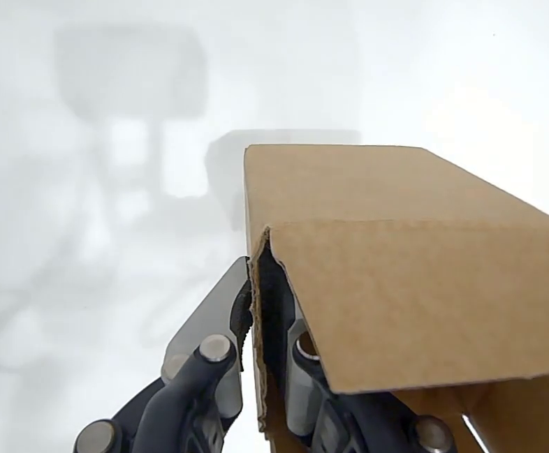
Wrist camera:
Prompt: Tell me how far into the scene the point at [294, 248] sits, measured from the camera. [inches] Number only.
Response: 3

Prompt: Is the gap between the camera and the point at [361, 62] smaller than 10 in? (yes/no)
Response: Yes.

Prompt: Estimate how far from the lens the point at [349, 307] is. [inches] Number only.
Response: 3

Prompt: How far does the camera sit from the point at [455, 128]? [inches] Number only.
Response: 9

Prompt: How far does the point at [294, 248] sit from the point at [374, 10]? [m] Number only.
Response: 0.17

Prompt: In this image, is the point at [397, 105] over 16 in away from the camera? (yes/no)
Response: No.

